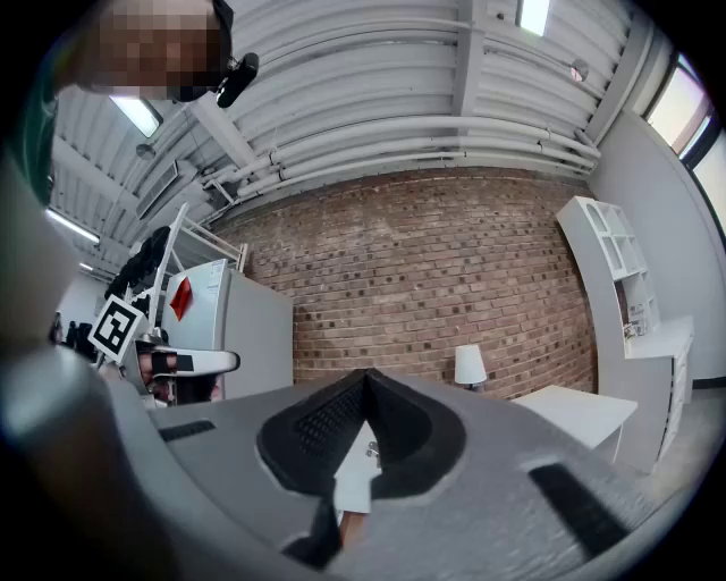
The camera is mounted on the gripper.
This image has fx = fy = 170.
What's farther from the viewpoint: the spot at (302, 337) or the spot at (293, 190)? spot at (293, 190)
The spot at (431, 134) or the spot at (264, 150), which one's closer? spot at (431, 134)
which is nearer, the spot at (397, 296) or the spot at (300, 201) spot at (397, 296)
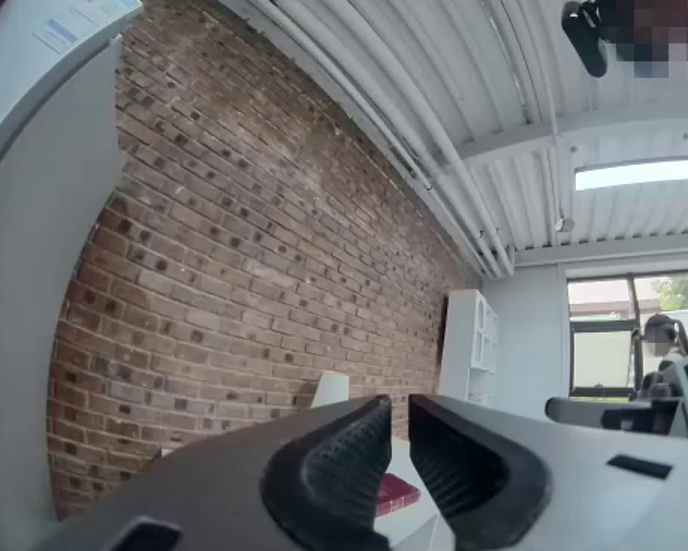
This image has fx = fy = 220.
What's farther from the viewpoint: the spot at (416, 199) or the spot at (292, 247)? spot at (416, 199)
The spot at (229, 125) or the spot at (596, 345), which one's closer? spot at (229, 125)
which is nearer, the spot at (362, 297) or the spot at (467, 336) spot at (362, 297)
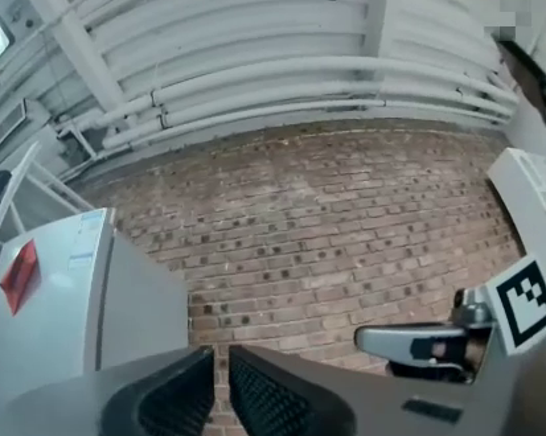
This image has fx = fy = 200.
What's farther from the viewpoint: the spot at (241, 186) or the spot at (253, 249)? spot at (241, 186)
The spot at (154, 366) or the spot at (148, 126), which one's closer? spot at (154, 366)
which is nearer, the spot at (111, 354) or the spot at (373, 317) spot at (111, 354)
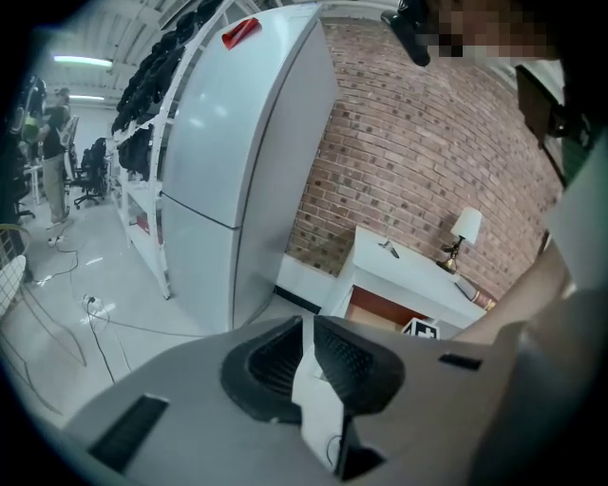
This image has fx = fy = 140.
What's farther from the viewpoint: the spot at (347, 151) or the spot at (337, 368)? spot at (347, 151)
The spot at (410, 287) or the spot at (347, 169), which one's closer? spot at (410, 287)
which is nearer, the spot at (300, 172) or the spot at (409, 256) spot at (409, 256)
